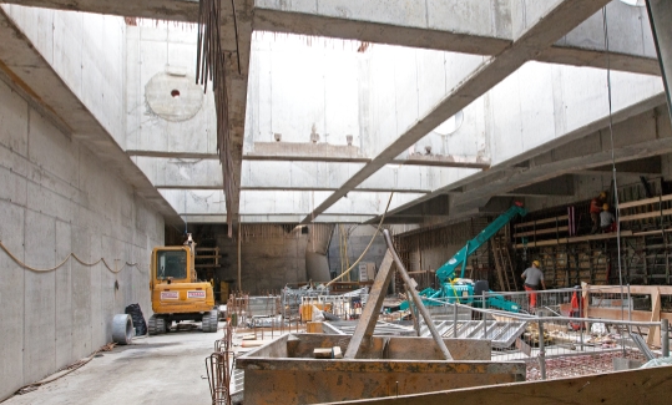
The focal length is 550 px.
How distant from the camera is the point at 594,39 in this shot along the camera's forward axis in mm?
7468

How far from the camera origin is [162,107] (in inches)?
497

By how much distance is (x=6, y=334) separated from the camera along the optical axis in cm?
889

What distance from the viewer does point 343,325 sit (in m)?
13.4

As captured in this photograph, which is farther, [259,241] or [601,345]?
[259,241]

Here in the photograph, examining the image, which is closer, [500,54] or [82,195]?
[500,54]

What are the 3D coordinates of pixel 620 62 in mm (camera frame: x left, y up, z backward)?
(-4253, 2087, -7879)

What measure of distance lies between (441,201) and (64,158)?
19.8 metres

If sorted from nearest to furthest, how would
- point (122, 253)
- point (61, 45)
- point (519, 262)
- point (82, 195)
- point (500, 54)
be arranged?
point (500, 54) → point (61, 45) → point (82, 195) → point (122, 253) → point (519, 262)

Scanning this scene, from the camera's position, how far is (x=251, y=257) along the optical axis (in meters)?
36.4

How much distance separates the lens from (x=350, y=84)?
13767 mm

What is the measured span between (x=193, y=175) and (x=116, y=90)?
208 inches

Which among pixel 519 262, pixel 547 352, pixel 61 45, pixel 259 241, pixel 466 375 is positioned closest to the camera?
pixel 466 375

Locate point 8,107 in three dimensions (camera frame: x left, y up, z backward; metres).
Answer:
(5.12, 1.49, -9.19)

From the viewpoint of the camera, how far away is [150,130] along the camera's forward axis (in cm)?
1266

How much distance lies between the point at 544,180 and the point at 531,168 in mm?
4706

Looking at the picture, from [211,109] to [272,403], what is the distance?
8826 mm

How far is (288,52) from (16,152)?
6294mm

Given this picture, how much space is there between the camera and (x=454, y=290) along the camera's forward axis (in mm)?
16984

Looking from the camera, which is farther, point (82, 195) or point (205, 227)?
point (205, 227)

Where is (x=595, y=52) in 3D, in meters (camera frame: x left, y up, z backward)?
(-3.71, 2.14, -7.56)

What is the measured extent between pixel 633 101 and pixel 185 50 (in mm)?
9250

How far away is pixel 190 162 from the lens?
56.1 ft
